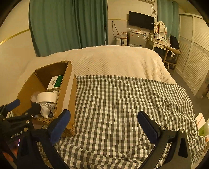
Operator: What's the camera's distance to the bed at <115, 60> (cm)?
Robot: 47.2 centimeters.
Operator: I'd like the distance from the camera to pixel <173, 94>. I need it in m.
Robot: 0.309 meters.
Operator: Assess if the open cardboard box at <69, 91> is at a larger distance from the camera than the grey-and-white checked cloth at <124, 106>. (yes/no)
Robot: No.
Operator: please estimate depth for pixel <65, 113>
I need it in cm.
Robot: 9.4 centimeters.
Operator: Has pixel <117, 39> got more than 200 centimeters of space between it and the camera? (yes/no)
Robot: No.
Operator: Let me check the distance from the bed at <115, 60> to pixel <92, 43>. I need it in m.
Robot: 1.998 meters.
